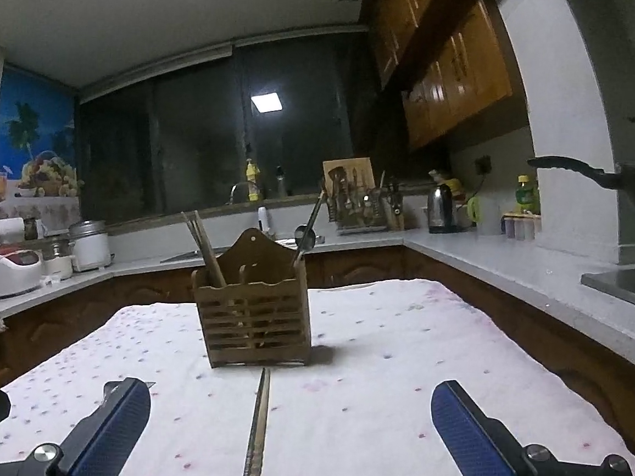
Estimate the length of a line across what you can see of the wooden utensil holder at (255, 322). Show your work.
True size ≈ 15.3 cm
Opposite edges: (195, 302), (307, 294)
Size in pixels = √((307 − 195)² + (302 − 294)²) = 112 px
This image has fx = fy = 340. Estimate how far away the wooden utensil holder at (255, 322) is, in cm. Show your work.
Depth = focal length × true size / size in pixels = 340 × 15.3 / 112 = 46.4 cm
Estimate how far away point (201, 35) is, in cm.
177.9
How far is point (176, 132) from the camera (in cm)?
212.2
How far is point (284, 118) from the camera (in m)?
2.036
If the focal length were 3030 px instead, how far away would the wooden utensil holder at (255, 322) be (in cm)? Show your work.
Depth = focal length × true size / size in pixels = 3030 × 15.3 / 112 = 413.9 cm
